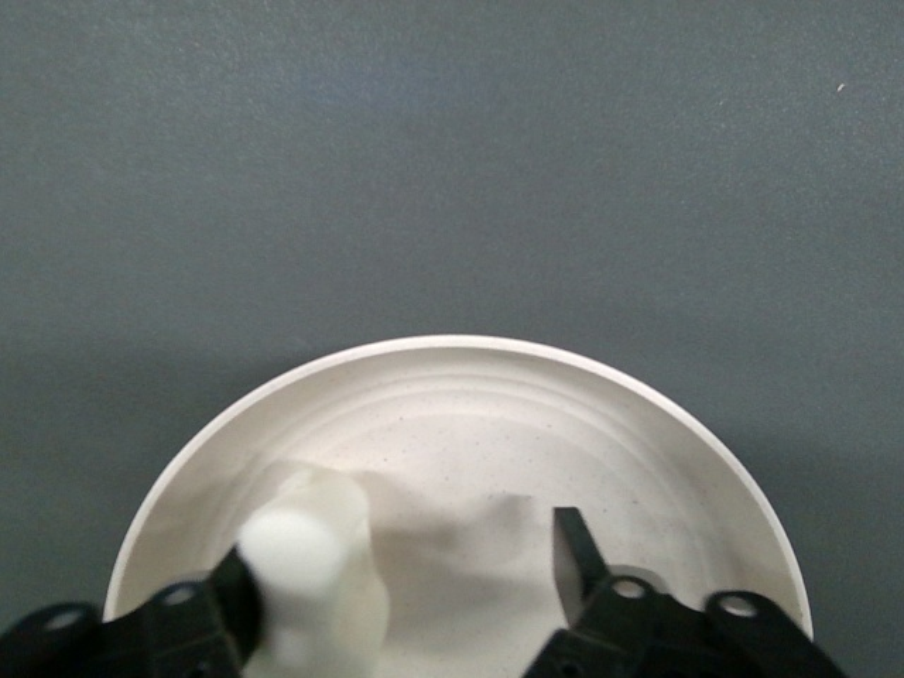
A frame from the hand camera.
> to point at the plate @ (466, 356) how must the gripper move in left right and up down
[a] right 1 inch, then up 2 inches
[b] right 1 inch, then down 2 inches
[a]
> Which side would I find the off-white bun @ (314, 572) on relative to my fingers, left or right?
[a] right
[b] left
[b]
